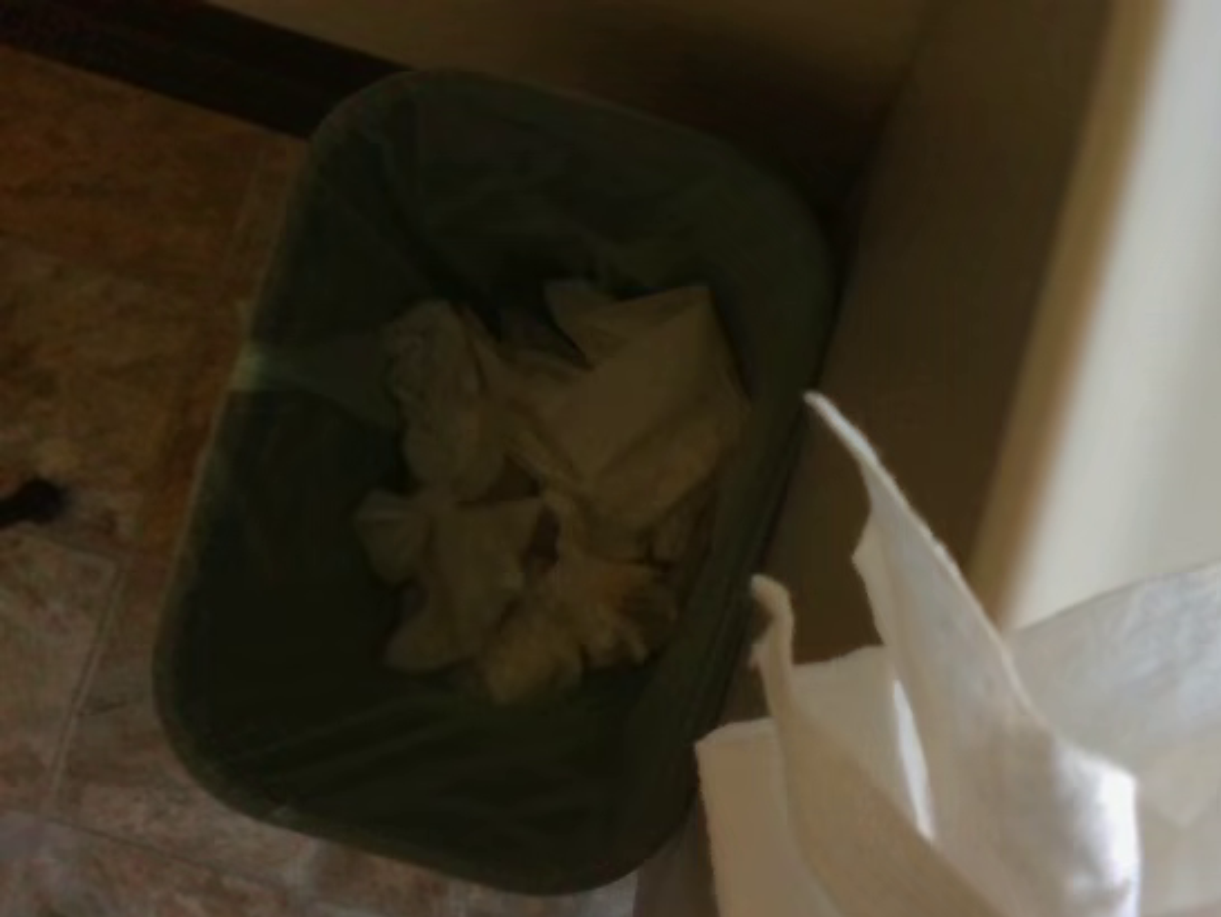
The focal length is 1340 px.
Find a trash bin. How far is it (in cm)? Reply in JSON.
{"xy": [464, 188], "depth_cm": 69.7}
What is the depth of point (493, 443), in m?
0.835
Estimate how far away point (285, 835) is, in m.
1.025
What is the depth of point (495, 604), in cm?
84.9
